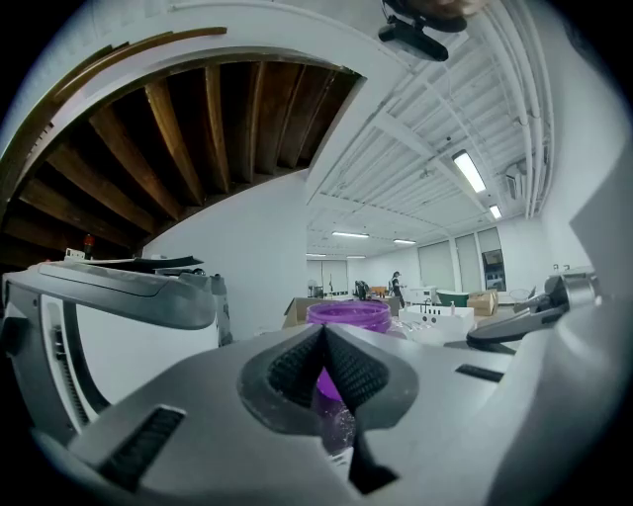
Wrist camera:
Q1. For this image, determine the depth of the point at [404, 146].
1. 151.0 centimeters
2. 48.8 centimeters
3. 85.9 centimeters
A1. 1

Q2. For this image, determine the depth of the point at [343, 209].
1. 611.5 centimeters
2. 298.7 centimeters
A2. 2

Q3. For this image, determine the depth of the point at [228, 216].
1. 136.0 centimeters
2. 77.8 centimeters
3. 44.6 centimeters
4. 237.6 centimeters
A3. 1

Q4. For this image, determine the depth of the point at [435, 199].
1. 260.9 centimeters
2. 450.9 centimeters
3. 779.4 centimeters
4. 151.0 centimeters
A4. 1

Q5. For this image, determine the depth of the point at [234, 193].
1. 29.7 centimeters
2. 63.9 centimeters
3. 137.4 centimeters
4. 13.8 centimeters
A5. 3

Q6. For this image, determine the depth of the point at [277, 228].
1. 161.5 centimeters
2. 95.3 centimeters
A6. 1

